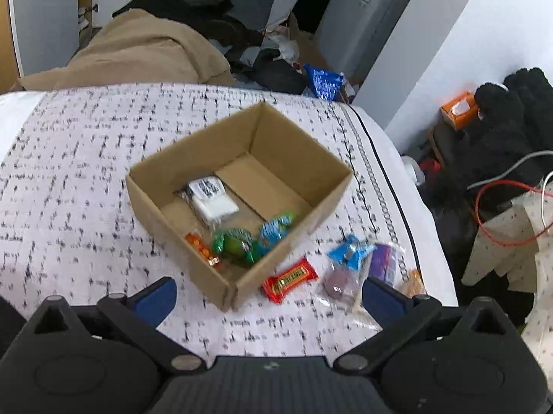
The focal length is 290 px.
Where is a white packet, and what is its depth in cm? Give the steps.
Pixel: (212, 201)
Edges: (195, 180), (224, 218)
Size in pixels = sqrt((224 - 195)^2 + (218 - 180)^2) = 48 px
Actual size ≈ 5.8 cm
Distance from the camera = focal length * actual size / size in pixels = 290 * 5.8 / 48 = 35.0 cm
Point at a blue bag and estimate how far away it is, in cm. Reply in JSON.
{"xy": [325, 81], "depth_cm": 110.2}
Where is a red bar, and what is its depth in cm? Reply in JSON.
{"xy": [290, 279], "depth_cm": 31.5}
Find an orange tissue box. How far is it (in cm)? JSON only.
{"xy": [458, 111], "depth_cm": 77.8}
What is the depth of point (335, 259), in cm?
35.4
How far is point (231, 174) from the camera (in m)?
0.387
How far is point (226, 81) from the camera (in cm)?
90.5
